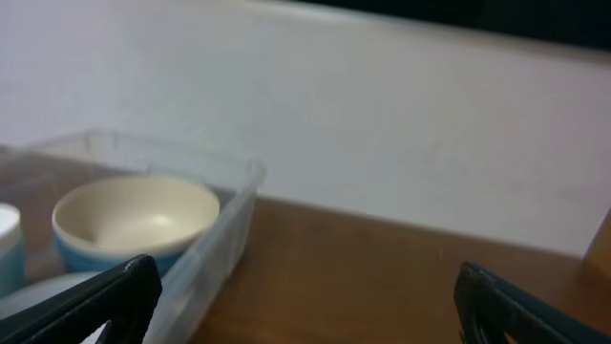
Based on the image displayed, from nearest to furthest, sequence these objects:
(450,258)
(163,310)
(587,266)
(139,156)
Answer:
1. (163,310)
2. (139,156)
3. (450,258)
4. (587,266)

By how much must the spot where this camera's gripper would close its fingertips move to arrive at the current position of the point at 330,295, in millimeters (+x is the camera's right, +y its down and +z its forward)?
(37, 129, 310)

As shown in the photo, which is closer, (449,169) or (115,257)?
(115,257)

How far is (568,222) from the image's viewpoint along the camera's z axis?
0.607m

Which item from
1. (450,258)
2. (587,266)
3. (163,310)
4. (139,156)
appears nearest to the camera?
(163,310)

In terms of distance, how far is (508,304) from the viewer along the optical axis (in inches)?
2.80

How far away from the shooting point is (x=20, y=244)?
27.5cm

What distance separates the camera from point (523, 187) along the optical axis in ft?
1.959

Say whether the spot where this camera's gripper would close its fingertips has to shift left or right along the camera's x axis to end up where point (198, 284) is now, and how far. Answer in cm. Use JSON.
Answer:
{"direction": "left", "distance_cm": 9.3}

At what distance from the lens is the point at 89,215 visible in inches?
14.24

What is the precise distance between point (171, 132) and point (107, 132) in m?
0.182

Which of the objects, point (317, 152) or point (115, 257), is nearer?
point (115, 257)

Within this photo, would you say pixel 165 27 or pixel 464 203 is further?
pixel 464 203

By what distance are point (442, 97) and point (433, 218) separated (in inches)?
9.54

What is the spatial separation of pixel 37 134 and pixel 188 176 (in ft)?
1.533

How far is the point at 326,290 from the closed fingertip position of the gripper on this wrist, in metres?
0.341

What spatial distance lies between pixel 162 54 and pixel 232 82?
14.2cm

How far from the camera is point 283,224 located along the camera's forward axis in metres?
0.559

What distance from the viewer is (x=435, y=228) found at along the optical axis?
2.095ft

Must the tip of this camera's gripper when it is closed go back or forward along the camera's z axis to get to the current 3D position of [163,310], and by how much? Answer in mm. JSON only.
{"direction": "forward", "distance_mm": 101}

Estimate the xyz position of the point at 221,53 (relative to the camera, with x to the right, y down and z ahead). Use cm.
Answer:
(-15.0, -21.7, 57.4)

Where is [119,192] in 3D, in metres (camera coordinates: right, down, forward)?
(-0.235, 0.028, 0.396)

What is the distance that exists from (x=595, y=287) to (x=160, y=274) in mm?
681

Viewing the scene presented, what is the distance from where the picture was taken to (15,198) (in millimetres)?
344

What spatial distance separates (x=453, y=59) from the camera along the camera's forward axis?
0.542 meters

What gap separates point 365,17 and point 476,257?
0.470m

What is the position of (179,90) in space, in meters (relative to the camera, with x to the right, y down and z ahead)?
(-0.241, -0.157, 0.603)
